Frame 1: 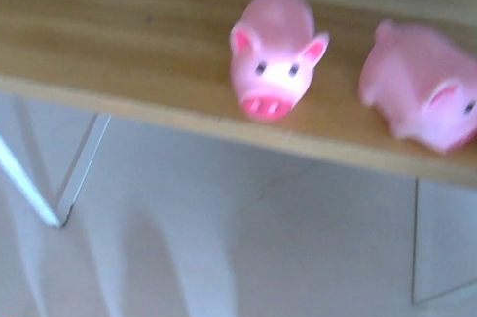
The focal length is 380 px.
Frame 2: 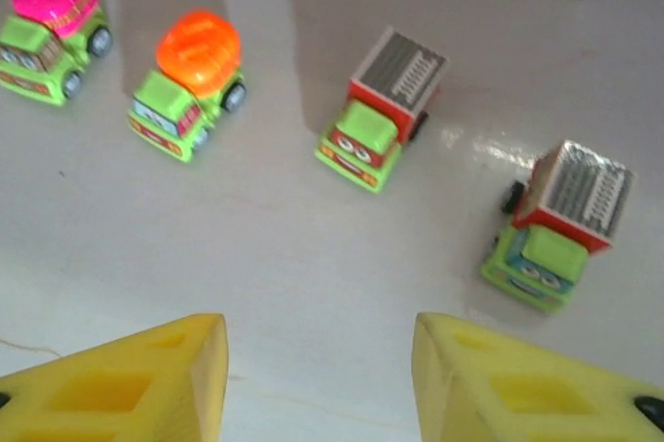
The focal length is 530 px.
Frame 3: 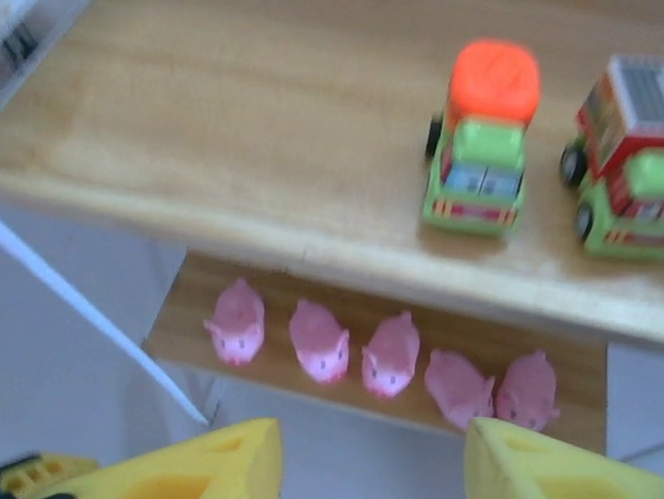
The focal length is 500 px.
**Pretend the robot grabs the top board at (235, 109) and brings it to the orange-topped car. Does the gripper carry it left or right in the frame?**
right

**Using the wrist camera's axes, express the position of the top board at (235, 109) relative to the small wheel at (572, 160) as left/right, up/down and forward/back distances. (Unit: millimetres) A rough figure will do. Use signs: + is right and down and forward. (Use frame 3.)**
-115, -22, 16

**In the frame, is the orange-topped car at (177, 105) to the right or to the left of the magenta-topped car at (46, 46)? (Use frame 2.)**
right

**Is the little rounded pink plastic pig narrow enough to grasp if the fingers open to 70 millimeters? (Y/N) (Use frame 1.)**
Y.

